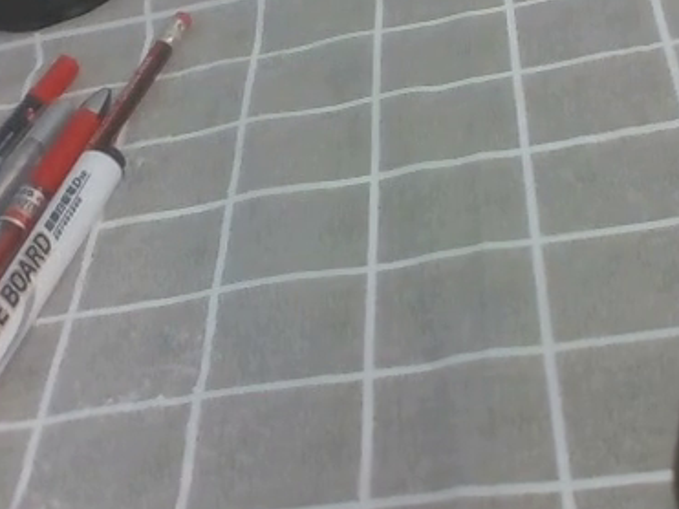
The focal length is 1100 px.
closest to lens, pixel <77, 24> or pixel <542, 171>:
Pixel <542, 171>
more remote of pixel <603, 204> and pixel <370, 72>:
Pixel <370, 72>
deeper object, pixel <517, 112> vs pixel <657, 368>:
Pixel <517, 112>
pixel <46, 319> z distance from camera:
34 centimetres
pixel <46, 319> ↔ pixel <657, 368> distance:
18 centimetres
